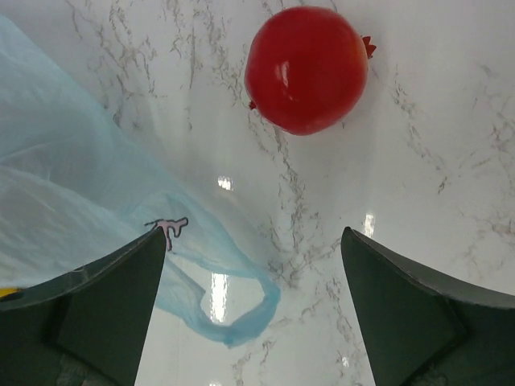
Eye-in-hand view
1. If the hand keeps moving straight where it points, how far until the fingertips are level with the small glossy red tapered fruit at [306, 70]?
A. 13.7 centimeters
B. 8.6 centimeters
B. 8.6 centimeters
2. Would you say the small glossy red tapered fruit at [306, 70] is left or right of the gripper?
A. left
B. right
B. right
